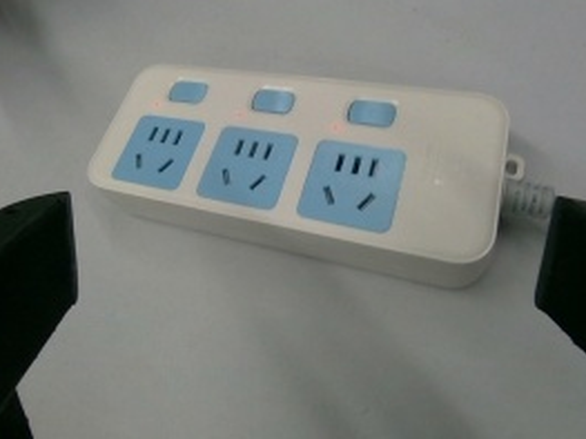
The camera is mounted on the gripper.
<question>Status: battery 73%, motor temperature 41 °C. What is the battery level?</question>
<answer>The battery level is 73%.</answer>
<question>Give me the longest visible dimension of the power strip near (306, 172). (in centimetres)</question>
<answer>17 cm.</answer>
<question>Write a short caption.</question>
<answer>A white and blue power strip rests on a pale surface between two dark gripper fingers.</answer>
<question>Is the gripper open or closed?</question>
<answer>It is open.</answer>
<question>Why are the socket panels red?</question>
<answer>The socket panels are actually light blue, not red.</answer>
